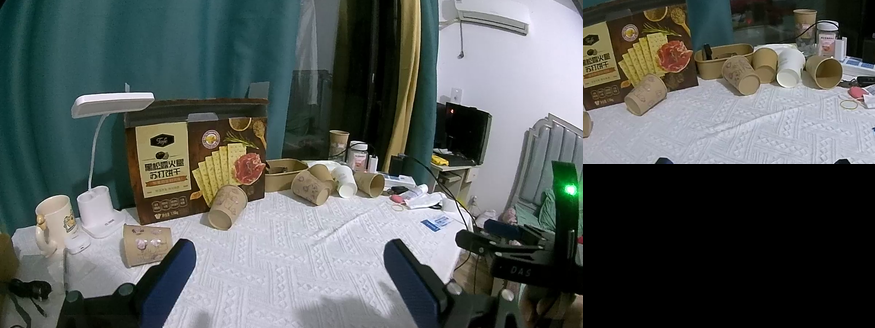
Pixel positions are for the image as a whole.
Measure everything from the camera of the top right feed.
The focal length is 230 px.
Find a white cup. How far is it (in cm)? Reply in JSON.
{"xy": [790, 68], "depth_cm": 52.3}
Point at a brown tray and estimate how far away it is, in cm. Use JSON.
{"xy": [711, 69], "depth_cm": 60.5}
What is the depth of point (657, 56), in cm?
52.4
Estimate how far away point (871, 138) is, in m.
0.357
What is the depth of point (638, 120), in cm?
46.2
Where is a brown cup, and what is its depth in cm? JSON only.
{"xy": [824, 72], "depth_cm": 53.8}
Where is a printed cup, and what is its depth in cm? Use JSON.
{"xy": [741, 75], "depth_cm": 50.4}
